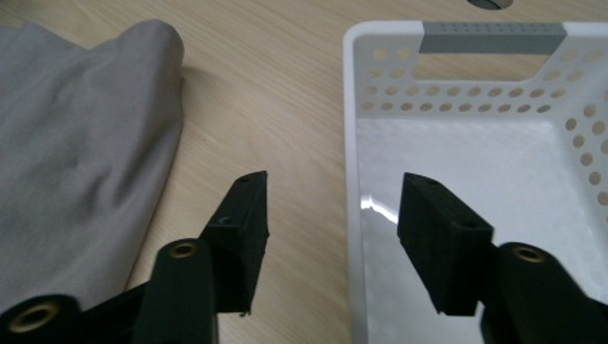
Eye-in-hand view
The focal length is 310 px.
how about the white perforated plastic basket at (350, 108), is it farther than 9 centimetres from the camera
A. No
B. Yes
B

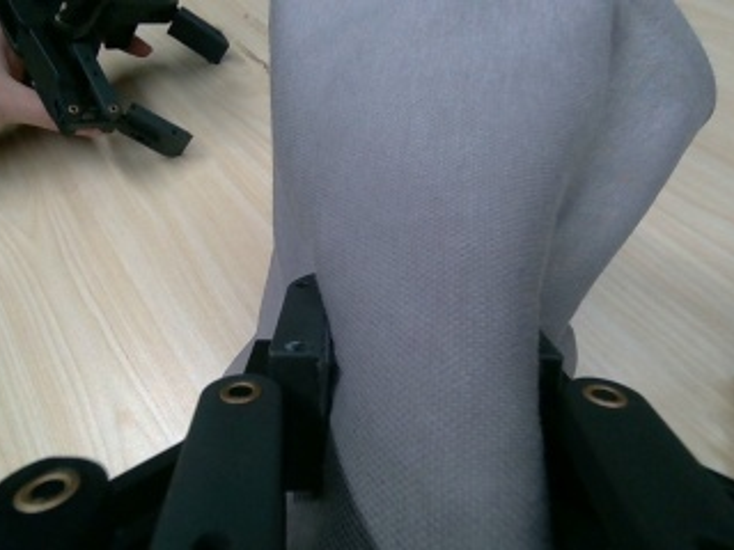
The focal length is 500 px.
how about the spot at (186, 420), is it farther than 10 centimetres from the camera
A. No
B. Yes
B

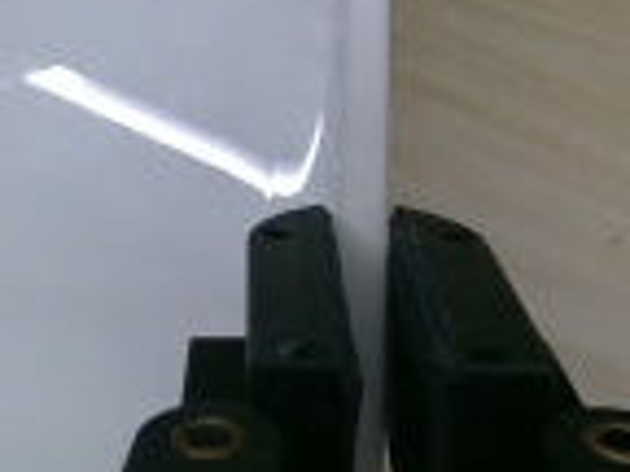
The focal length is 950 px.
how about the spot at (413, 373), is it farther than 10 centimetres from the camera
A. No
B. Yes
A

